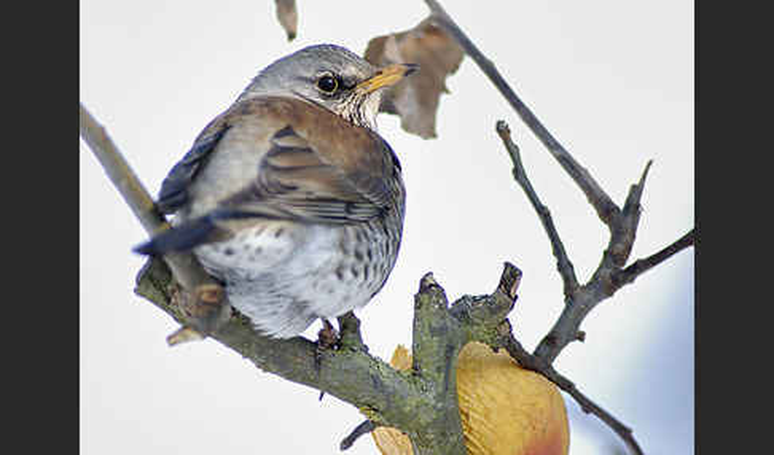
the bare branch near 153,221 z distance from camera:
0.573 m
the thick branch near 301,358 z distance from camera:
0.653 m
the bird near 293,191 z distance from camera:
0.626 m
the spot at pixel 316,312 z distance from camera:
0.654 m
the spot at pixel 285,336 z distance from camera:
0.653 m
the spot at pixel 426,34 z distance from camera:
0.740 m
